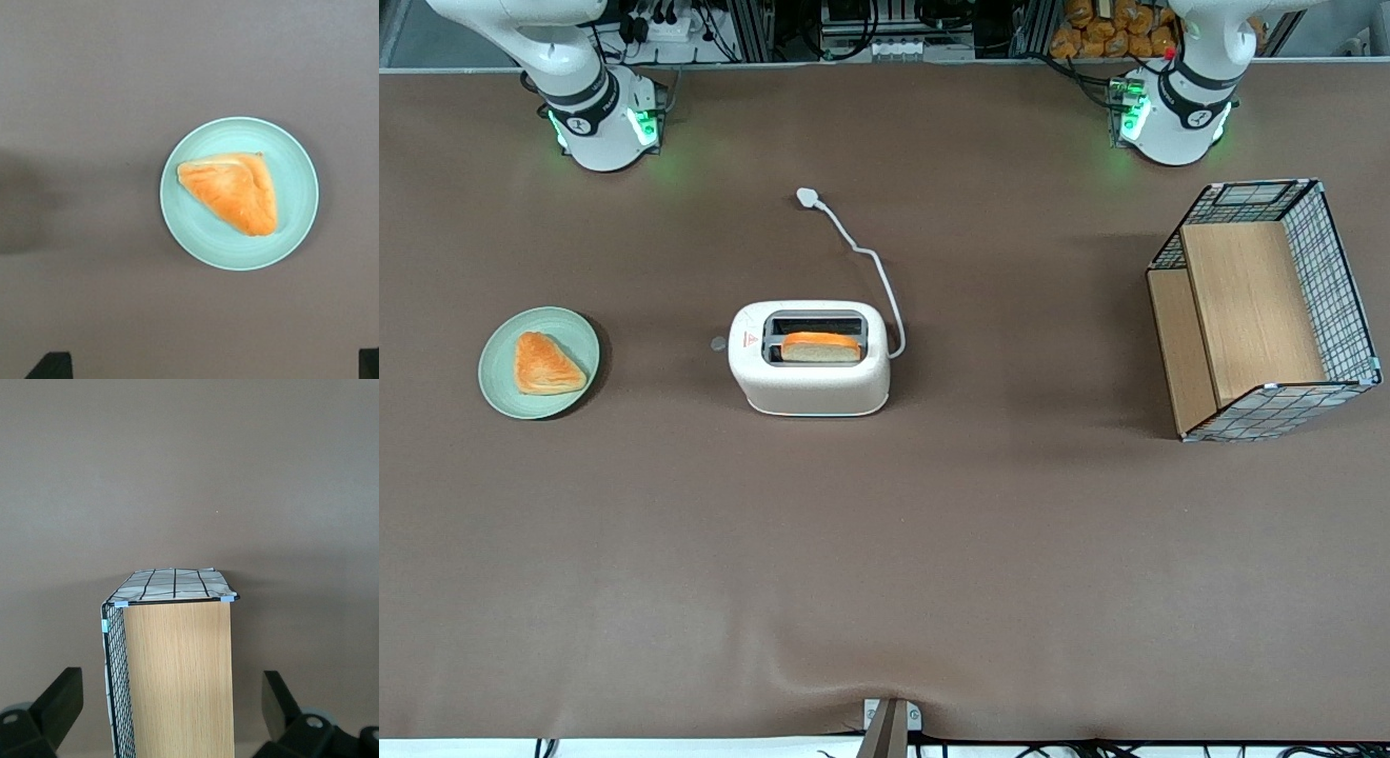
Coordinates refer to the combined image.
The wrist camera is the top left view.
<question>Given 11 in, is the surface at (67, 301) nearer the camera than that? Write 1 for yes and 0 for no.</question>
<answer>0</answer>
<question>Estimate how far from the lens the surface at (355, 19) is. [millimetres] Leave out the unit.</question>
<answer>570</answer>
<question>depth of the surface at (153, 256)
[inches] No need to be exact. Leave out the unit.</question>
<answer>26</answer>
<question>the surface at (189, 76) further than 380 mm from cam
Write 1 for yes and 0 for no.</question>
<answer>1</answer>
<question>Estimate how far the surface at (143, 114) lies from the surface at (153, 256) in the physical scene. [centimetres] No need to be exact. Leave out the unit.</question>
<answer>19</answer>
